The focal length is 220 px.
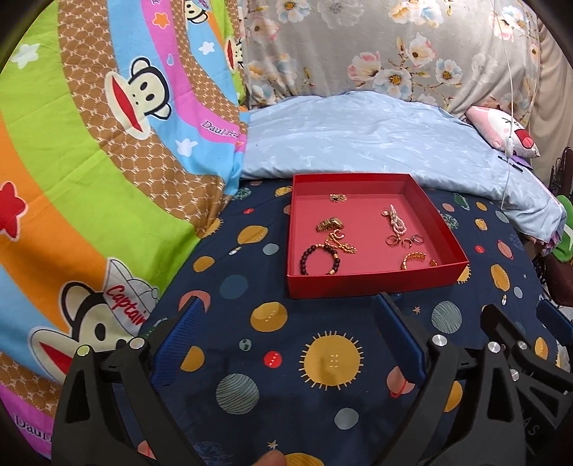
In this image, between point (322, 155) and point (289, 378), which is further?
point (322, 155)

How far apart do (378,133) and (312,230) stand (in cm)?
47.0

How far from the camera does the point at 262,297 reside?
27.6 cm

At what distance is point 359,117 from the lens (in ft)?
2.541

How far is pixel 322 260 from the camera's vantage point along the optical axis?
311 mm

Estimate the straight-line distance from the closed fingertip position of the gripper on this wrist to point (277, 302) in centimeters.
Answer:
14.7

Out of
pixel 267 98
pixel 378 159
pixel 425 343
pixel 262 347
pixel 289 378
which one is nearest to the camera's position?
pixel 425 343

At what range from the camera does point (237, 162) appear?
488 mm

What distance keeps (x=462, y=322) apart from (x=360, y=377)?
158 millimetres

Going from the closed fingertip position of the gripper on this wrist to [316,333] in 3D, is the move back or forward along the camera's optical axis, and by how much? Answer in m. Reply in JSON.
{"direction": "forward", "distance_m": 0.103}

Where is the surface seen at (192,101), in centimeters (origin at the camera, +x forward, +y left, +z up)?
(51.7, 27.6, 38.4)

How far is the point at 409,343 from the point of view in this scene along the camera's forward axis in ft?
0.225

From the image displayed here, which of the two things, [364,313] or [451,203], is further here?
[451,203]

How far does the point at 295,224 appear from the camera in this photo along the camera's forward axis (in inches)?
13.83

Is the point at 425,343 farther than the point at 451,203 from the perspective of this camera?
No

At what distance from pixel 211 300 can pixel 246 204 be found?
0.733 ft

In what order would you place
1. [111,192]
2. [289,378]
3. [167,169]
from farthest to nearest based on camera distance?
[167,169]
[111,192]
[289,378]

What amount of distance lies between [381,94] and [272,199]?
38.07 inches

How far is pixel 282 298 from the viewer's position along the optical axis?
0.889ft

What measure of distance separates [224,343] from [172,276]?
0.150m

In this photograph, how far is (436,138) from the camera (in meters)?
0.617

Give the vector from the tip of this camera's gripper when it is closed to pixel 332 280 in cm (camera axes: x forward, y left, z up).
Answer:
(10.7, -5.1, -1.8)

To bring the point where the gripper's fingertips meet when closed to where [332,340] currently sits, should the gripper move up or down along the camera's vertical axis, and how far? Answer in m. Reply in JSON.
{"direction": "down", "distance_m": 0.086}

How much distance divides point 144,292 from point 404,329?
1.024ft

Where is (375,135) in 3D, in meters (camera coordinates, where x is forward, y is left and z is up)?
(0.598, -0.273, 0.302)

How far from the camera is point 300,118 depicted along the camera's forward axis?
769 millimetres

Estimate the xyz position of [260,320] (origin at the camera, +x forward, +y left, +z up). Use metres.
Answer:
(0.250, 0.031, -0.105)
